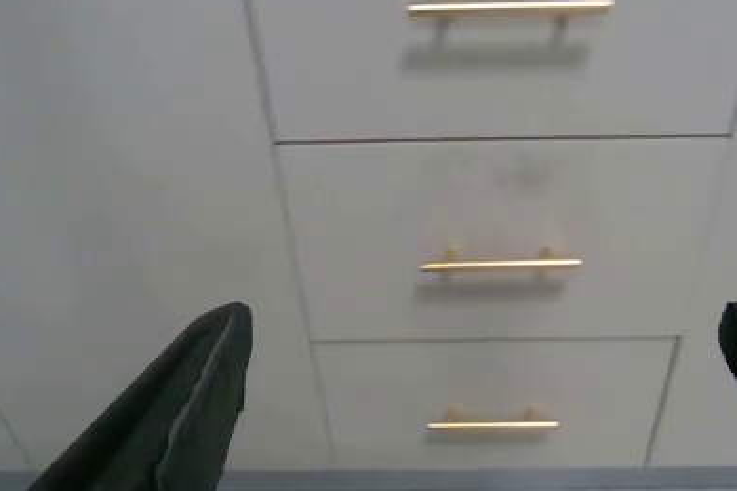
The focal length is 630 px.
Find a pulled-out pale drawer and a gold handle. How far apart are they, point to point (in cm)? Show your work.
Pulled-out pale drawer: pixel (602, 200), depth ~ 57.2 cm
Gold handle: pixel (547, 261), depth ~ 59.5 cm
Gap in the image plane ~ 7.1 cm
Depth gap = 59.5 - 57.2 = 2.3 cm
Total distance = sqrt(gap in the image plane**2 + depth gap**2) = sqrt(7.1**2 + 2.3**2) = 7.5 cm
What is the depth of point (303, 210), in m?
0.59
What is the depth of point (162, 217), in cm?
60.0
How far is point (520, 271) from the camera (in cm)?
62.2
